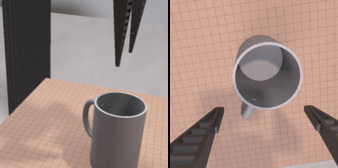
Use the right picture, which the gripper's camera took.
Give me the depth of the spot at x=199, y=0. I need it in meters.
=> 0.285 meters
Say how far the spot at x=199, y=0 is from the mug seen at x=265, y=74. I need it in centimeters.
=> 15.3 centimeters
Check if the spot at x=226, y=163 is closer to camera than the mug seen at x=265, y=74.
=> No
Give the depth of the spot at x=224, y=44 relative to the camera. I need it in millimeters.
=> 306 millimeters
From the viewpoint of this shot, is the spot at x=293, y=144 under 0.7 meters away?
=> Yes
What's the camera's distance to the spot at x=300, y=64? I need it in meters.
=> 0.208 meters
